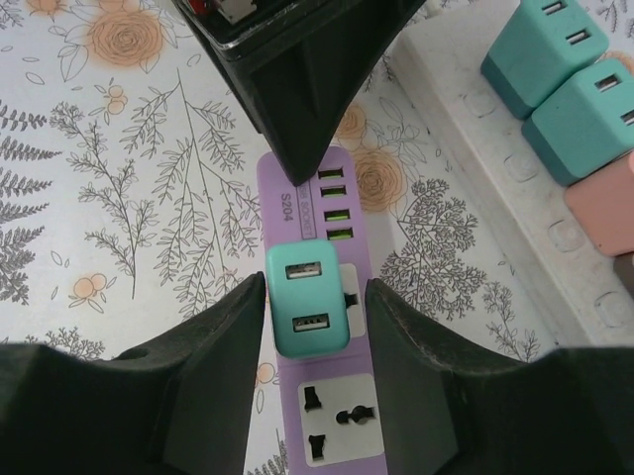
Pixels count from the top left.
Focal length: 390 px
From the camera's view, to reach the pink plug at (599, 200), which way must the teal USB charger plug at (309, 314) travel horizontally?
Answer: right
Can you tell me whether moving the gripper 100 mm forward would bring its fingertips beyond the purple power strip at (293, 210)? Return a boolean.
Answer: true
quick one: gripper goes right, does it move away from the purple power strip at (293, 210)? Return a boolean.
Answer: true
In the image, does the white power strip at (571, 282) appear to the left of the gripper? Return a boolean.
Answer: false
Relative to the camera, is the white power strip at (571, 282) closer or farther than the teal USB charger plug at (309, 314)?
Answer: farther
Considering only the vertical axis of the image, is the white power strip at (571, 282) down or up from the pink plug at (599, 200)?
Answer: down
On screen, must the purple power strip at (293, 210) move down or up to reach the white power strip at (571, 282)?
Answer: down
